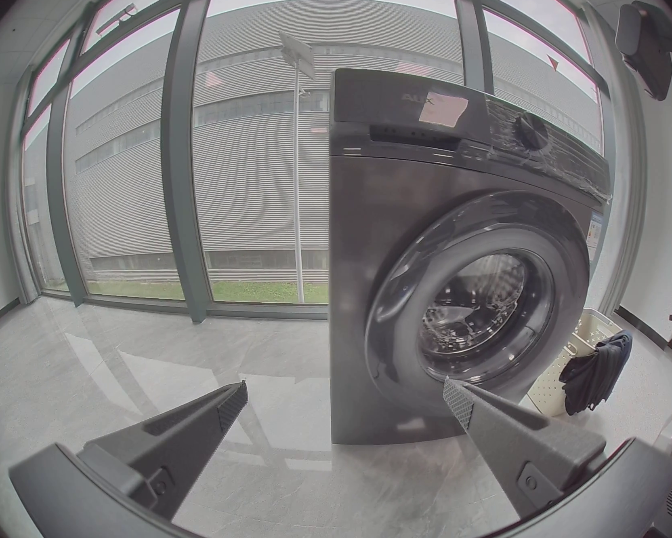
Question: How much distance separates the camera from the surface at (333,136)? [meters] Tell me briefly.
Answer: Estimated at 0.238 m.

Question: Who is nearer to the camera, the surface at (440,241) or the surface at (236,289)? Tell me briefly.
Answer: The surface at (440,241) is nearer.

Question: What's the camera's distance to the surface at (353,421)? [meters] Tell me briefly.
Answer: I'd say 0.441 m.

Question: Along the viewing direction, how far away is the surface at (206,356)? [meters] Tell me briefly.
Answer: Close to 0.831 m.

Question: Tell me how far into the scene the surface at (247,236) sits, measured from the camera. [meters] Tell me briefly.
Answer: Maybe 1.057 m.

Question: Tell me the distance from the viewpoint to the surface at (351,156). [meters] Tell me briefly.
Answer: 0.245 m or so.

